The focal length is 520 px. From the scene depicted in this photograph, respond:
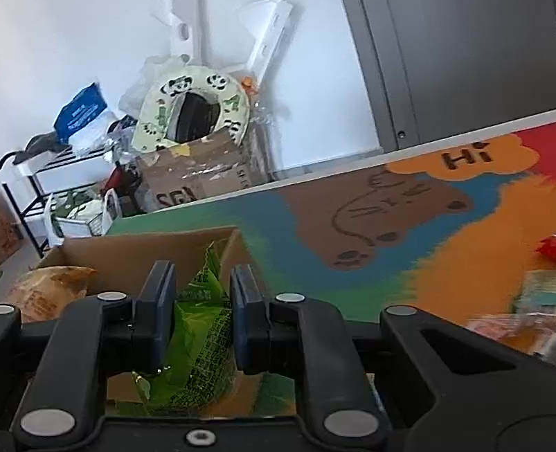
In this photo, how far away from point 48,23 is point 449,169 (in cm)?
191.7

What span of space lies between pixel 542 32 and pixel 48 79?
2066 millimetres

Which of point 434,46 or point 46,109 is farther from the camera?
point 46,109

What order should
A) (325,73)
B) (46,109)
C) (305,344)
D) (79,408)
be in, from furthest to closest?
(46,109) → (325,73) → (305,344) → (79,408)

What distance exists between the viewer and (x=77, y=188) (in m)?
2.048

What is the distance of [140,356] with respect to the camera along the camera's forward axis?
3.79 inches

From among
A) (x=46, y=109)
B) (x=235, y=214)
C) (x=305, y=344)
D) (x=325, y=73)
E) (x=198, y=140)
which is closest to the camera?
(x=305, y=344)

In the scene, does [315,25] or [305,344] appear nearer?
[305,344]

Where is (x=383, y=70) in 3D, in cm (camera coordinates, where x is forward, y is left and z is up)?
(188.3, -41.4, 57.5)

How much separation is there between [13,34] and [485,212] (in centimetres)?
213.4

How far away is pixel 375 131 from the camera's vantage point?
6.614 ft

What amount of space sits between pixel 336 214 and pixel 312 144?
1591mm

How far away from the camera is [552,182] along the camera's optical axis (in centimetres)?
42.9

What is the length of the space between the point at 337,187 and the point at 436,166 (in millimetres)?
108

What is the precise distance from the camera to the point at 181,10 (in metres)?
1.720

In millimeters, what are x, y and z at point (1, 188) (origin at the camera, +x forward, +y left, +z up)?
(2333, 1382, 159)

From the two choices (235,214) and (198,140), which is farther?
(198,140)

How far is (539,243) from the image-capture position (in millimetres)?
371

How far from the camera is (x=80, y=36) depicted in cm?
188.7

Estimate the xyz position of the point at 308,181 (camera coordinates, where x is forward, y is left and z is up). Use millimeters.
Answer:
(585, -35, 50)

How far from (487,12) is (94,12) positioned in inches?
60.64

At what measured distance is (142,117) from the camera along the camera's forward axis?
1.678 meters

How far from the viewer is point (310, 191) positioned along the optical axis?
1.841ft
